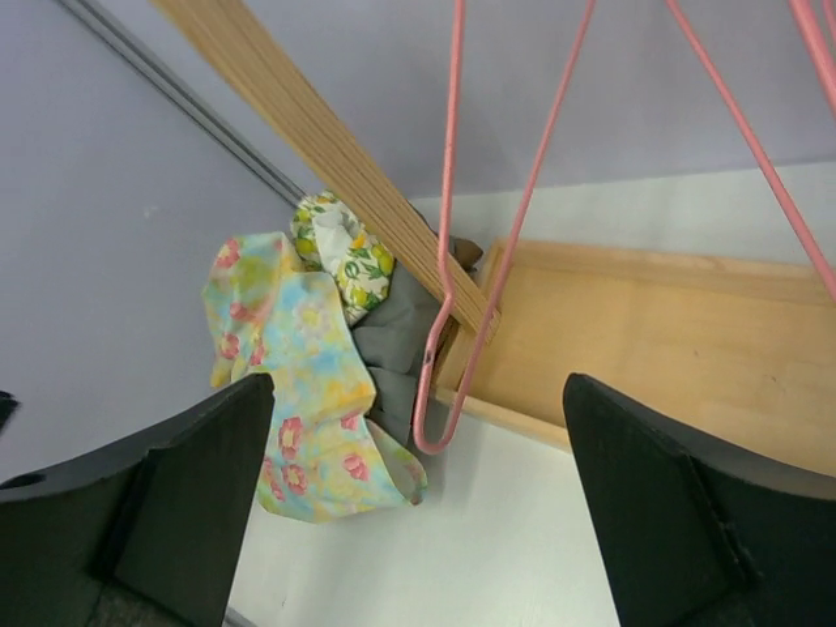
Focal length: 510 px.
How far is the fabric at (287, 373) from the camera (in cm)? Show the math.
Actual size ≈ 36.3 cm
Endpoints: (226, 243), (354, 512)
Apparent size = √((354 - 226)² + (512 - 243)²) = 298 px
Depth = focal length × actual size / apparent size = 510 × 36.3 / 298 = 62.1 cm
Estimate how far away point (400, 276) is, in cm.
58.5
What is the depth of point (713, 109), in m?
0.56
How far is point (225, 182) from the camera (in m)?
0.92
